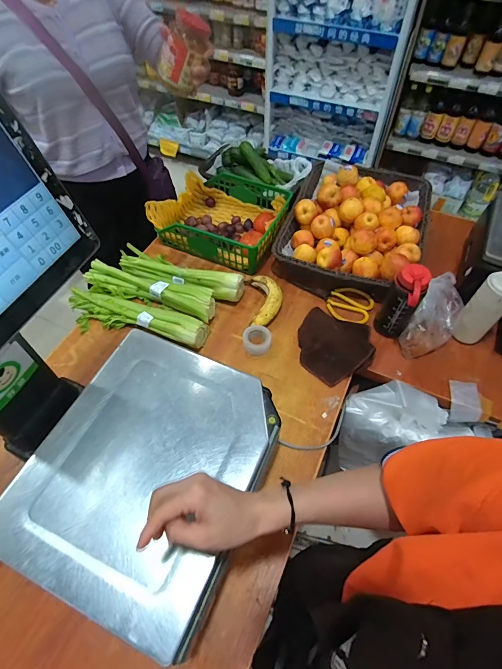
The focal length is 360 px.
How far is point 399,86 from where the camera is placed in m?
1.732

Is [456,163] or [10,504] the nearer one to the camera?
[10,504]

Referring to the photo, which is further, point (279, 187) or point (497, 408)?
point (279, 187)

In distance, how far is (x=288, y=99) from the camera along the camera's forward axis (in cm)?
192.3

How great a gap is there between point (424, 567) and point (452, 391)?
58.7cm

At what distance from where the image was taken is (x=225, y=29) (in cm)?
198.4

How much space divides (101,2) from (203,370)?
3.189 feet

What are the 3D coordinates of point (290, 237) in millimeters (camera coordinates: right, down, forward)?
(100, -247, 925)

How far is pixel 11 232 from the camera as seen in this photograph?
1.285 feet

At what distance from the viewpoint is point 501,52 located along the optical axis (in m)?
1.554

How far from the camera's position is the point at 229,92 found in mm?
2252

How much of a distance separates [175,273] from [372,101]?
1631 millimetres

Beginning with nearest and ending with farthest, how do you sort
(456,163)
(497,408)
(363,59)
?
(497,408)
(363,59)
(456,163)

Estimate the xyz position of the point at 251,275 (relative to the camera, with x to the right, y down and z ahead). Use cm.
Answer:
(0.2, -14.6, 89.4)

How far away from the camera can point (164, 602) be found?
0.415 m

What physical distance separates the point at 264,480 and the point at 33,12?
44.21 inches

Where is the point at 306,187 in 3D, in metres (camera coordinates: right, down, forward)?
(0.155, -0.407, 1.000)

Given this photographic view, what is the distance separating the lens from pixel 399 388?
0.735 m

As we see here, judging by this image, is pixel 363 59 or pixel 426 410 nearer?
pixel 426 410

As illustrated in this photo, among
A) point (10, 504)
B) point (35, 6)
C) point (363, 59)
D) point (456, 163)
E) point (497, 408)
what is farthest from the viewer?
point (456, 163)

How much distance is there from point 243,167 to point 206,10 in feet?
5.155

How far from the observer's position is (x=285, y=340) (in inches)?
31.30

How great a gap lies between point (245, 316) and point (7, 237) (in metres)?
0.524
